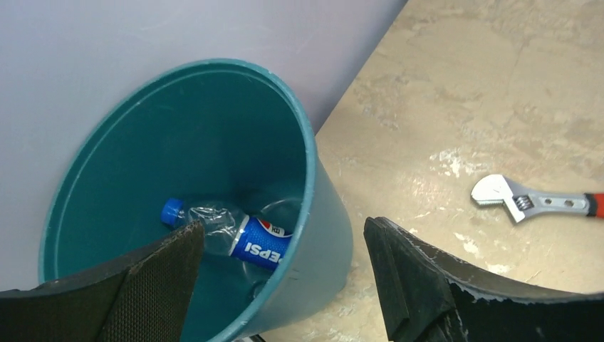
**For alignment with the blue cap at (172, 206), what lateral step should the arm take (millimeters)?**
Just about 150 millimeters to the left.

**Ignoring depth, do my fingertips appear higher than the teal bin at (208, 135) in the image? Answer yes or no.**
No.

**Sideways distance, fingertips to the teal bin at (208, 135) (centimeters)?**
10.7 centimeters to the left or so.

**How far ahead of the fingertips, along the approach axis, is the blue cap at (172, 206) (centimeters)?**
Roughly 13.1 centimeters ahead of the tips.

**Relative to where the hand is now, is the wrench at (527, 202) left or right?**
The answer is right.

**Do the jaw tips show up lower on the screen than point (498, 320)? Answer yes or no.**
No.

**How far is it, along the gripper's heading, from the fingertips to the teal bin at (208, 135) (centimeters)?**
Approximately 19.2 centimeters.

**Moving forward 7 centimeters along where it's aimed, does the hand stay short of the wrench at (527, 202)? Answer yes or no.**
yes

